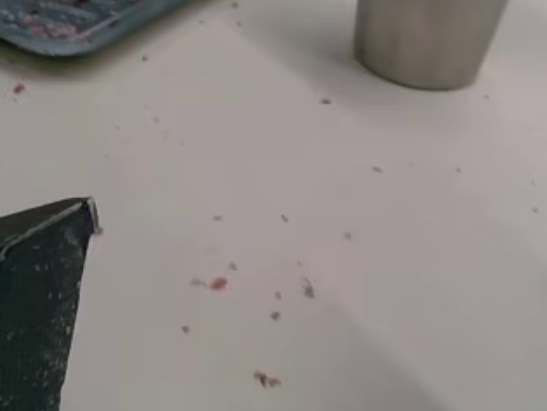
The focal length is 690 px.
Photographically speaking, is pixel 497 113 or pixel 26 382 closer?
pixel 26 382

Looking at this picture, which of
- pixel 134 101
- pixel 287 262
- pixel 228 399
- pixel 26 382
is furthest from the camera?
pixel 134 101

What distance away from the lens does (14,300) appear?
7.5 cm

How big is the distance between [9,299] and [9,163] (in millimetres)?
114

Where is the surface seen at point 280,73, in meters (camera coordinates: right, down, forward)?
(0.003, -0.047, 0.241)

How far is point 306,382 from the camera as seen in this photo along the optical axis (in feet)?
0.43

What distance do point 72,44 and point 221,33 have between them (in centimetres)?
6.8

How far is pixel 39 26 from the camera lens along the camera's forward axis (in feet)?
0.75

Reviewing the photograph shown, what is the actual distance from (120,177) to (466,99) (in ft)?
0.42

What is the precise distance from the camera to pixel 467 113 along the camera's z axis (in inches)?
9.14

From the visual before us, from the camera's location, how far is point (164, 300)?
0.15 m

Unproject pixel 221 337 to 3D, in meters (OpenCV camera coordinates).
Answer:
(-0.010, 0.027, 0.140)

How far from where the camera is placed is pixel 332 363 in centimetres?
13.7

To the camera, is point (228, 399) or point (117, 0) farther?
point (117, 0)

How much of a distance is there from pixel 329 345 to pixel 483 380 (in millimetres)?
31

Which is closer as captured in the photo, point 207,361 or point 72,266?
point 72,266

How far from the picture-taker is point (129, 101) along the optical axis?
0.21 meters

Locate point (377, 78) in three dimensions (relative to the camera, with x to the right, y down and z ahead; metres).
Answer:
(0.037, -0.046, 0.245)

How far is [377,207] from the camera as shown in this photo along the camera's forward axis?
0.599 feet

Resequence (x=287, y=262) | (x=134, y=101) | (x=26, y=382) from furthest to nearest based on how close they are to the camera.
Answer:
(x=134, y=101), (x=287, y=262), (x=26, y=382)

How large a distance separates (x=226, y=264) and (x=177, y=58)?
0.358 feet

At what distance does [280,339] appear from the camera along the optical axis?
0.462ft

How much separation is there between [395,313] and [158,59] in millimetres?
133
